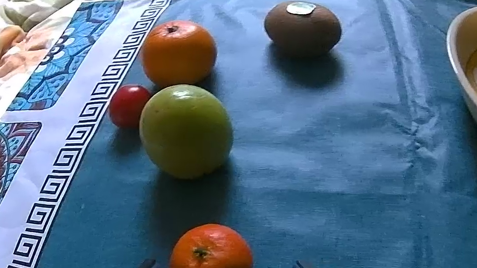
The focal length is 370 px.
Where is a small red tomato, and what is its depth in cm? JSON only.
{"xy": [129, 104], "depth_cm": 25.0}
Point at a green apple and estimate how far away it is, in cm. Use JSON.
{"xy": [187, 131], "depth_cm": 19.6}
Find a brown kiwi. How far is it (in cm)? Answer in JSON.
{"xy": [302, 23], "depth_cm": 24.6}
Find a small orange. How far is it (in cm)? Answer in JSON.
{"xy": [211, 262], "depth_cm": 15.4}
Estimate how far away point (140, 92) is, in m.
0.253
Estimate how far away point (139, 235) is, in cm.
21.1
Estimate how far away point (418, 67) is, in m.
0.241
